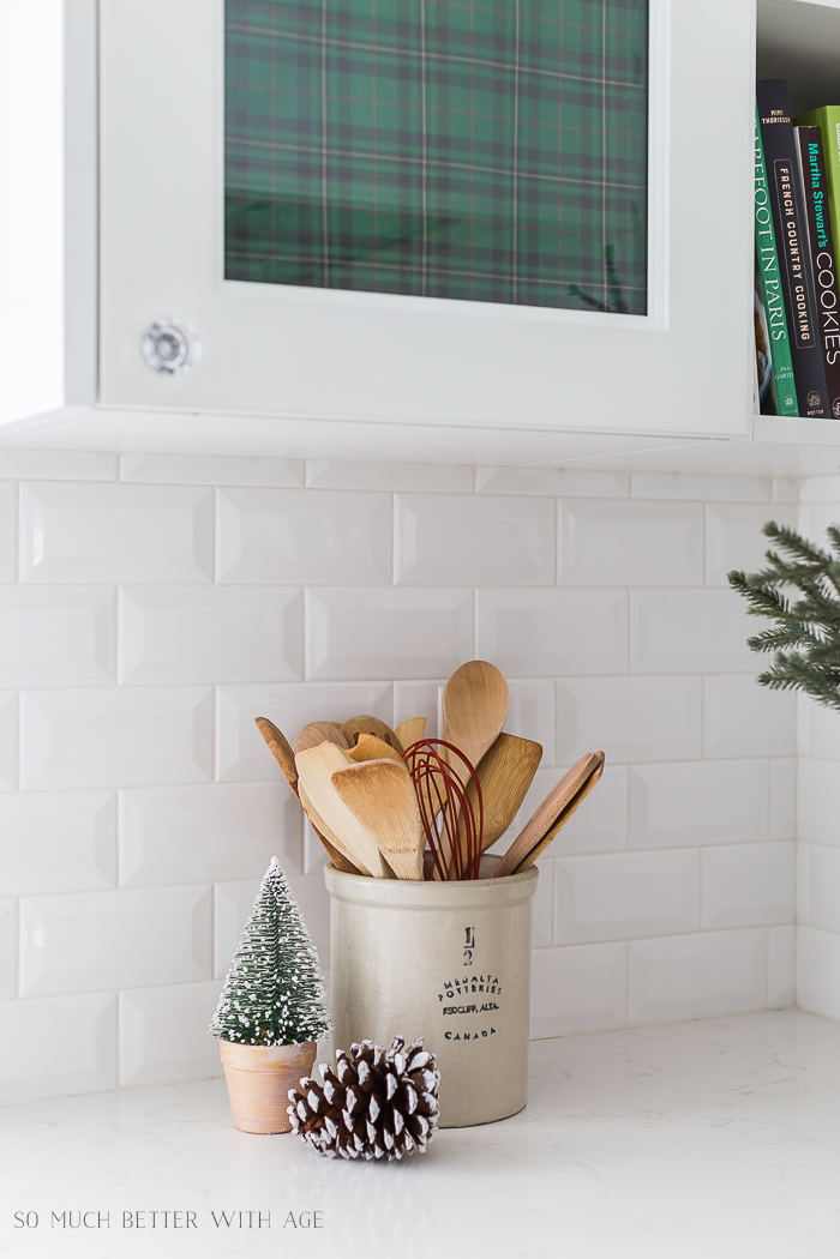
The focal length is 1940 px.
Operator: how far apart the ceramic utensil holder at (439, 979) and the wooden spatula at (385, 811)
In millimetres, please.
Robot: 127
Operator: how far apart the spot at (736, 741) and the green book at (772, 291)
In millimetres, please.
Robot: 452
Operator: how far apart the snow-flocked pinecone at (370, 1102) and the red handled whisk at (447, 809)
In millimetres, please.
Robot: 244
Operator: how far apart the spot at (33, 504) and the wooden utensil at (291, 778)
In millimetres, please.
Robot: 279
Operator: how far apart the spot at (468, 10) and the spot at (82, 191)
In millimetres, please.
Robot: 288
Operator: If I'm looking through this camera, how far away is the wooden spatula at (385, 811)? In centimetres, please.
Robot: 133.8
